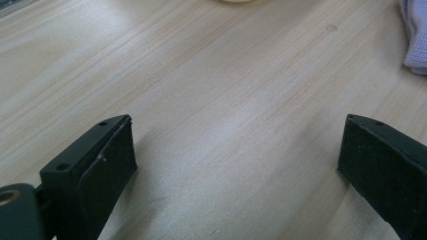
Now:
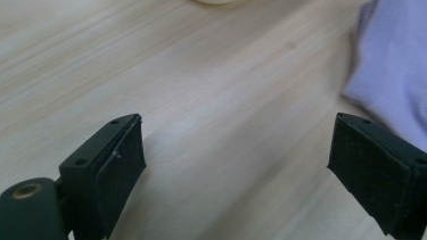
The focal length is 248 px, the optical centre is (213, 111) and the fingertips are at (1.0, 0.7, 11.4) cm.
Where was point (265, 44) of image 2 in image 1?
[305, 30]
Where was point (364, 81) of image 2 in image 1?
out of view
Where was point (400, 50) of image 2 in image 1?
out of view
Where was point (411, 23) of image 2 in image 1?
out of view
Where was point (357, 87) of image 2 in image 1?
[423, 52]
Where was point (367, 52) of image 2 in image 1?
[424, 15]
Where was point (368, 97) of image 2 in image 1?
out of view
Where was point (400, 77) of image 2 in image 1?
out of view
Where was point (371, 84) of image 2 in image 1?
out of view
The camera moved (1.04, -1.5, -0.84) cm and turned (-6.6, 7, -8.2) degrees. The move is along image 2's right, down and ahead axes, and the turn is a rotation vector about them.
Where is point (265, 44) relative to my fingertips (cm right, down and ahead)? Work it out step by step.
In image 1: (305, 30)
Lens distortion: small
Without the rotation = (305, 30) rotated by (6.6, -7, 8.2) degrees = (287, 13)
Shift in y = 13 - 44 = -31 px
Pixels from centre = 13 - 111 = -98 px
Depth = (focal length * move down - pixels from centre * move ahead) / shift = (248 * (-1.5) - (-98) * (-0.84)) / (-31) = (-372 - 82.32) / (-31) = -454.32 / (-31) = 14.7 cm
Right of the camera = (x - centre x) * depth / focal length = (265 - 213) * 14.7 / 248 = 3.1 cm
Down from the camera = (y - centre y) * depth / focal length = (44 - 111) * 14.7 / 248 = -4.0 cm
From the fingertips = (right, down, depth) - fingertips = (3.1, -4.0, 14.7) - (1.0, 0.7, 11.4) = (2.1, -4.7, 3.3) cm
Between the fingers? no
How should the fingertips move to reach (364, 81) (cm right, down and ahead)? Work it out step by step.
In image 1: out of view, so can't triangulate
Depth by eye ~ 13.3 cm
Right of the camera = (x - centre x) * depth / focal length = (364 - 213) * 13.3 / 248 = 8.1 cm
Down from the camera = (y - centre y) * depth / focal length = (81 - 111) * 13.3 / 248 = -1.6 cm
From the fingertips = (right, down, depth) - fingertips = (8.1, -1.6, 13.3) - (1.0, 0.7, 11.4) = (7.1, -2.3, 1.9) cm
Between the fingers? no
